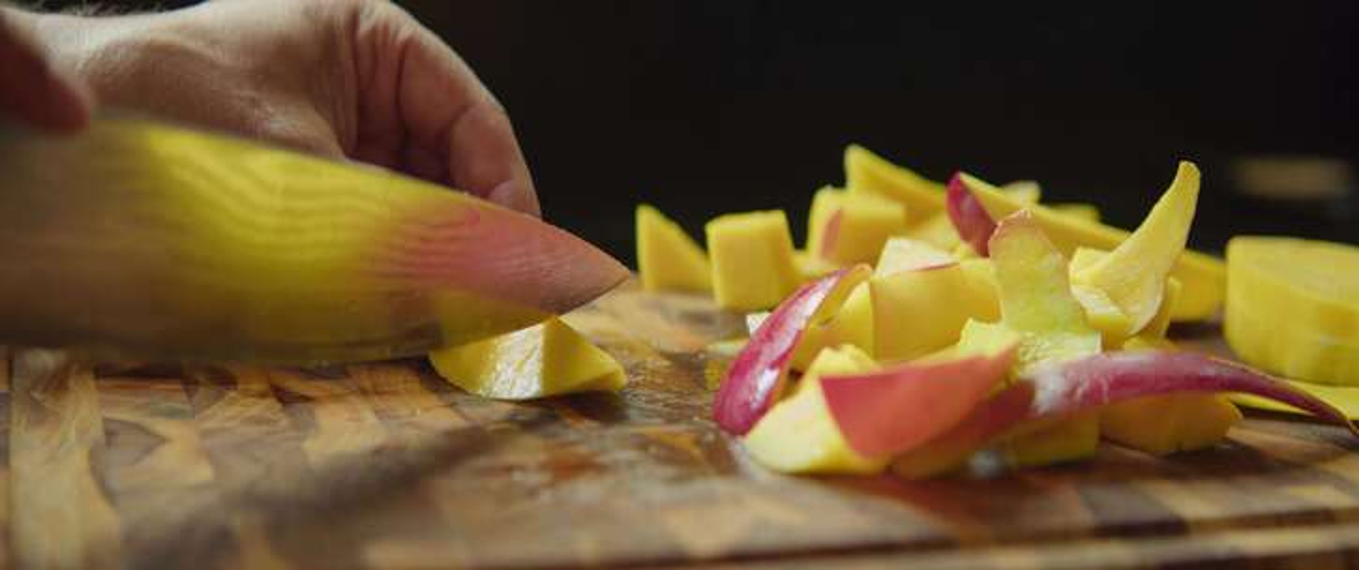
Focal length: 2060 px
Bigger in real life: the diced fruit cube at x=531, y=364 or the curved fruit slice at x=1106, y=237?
curved fruit slice
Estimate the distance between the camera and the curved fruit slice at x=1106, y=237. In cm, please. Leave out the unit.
44.8
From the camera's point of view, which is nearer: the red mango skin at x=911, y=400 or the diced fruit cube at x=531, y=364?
red mango skin
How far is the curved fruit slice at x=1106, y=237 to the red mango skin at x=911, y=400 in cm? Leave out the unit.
12.8
